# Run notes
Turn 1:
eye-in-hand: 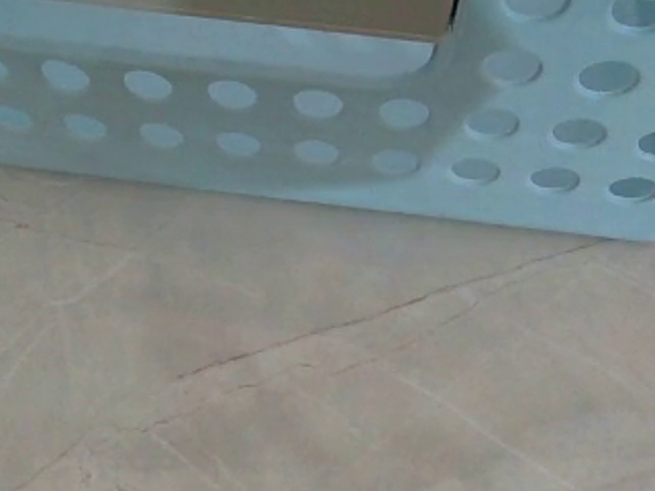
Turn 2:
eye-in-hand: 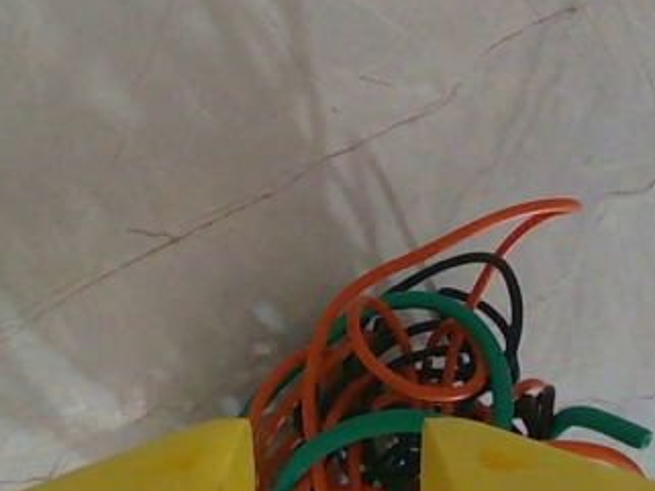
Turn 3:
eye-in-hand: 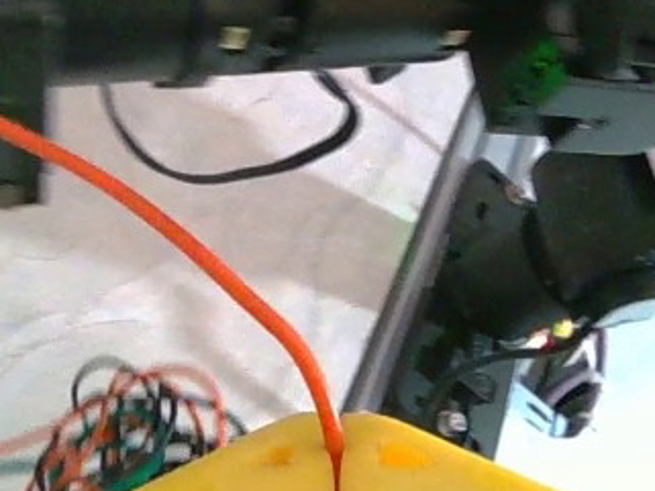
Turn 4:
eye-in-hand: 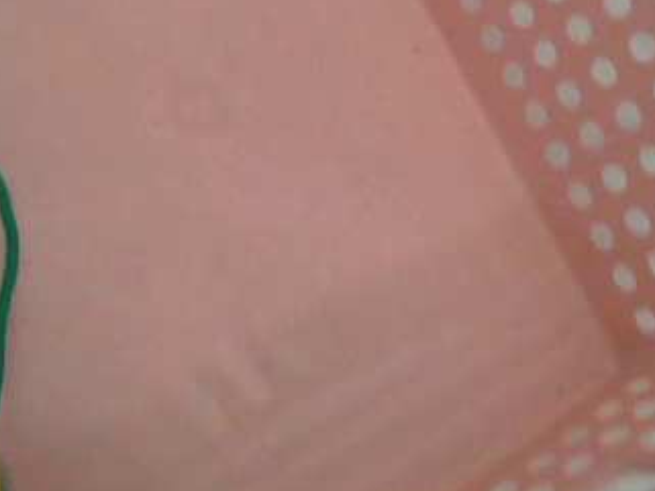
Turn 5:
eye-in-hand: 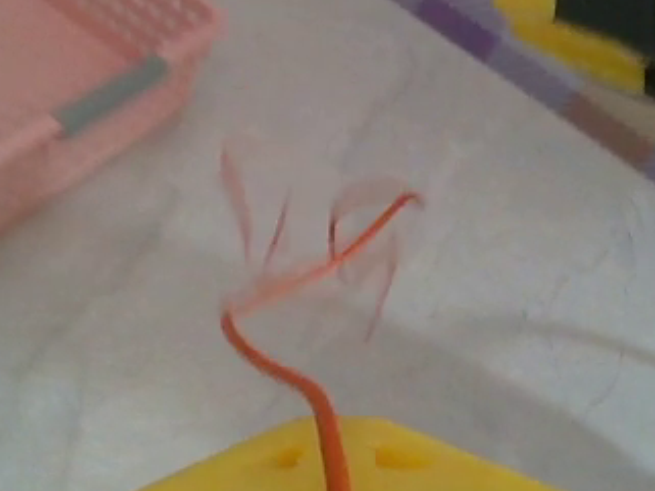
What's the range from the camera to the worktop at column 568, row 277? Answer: 21.8 in.
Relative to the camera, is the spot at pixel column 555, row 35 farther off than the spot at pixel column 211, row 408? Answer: No.
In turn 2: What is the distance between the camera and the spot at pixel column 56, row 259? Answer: 4.5 in.
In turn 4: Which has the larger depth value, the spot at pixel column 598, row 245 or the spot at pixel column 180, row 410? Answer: The spot at pixel column 598, row 245.
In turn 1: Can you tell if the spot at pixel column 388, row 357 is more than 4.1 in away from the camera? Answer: Yes.
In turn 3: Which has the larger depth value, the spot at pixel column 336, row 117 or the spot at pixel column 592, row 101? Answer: The spot at pixel column 336, row 117.
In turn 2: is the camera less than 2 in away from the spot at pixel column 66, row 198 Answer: No.
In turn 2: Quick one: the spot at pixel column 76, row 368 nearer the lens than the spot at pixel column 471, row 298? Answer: Yes.
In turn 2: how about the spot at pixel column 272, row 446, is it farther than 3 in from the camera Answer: Yes.
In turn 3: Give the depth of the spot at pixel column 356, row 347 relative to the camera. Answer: 16.2 in.
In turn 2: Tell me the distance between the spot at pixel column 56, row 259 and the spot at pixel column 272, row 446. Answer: 1.8 in.
